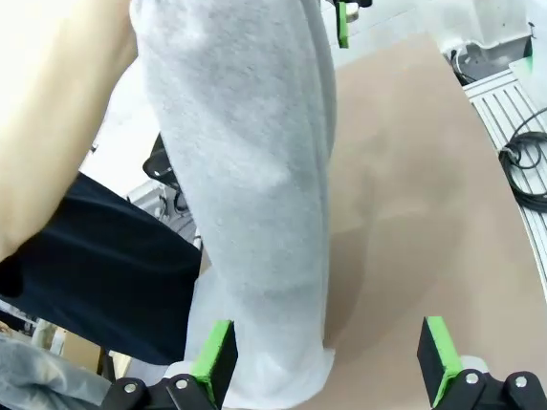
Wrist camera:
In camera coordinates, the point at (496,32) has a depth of 1.43 metres.
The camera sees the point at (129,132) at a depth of 1.48 metres.
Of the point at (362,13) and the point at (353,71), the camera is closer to the point at (353,71).
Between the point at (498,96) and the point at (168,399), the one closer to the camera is the point at (168,399).
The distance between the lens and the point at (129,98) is 1.99 metres.
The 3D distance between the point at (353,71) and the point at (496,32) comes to 1.39 metres.
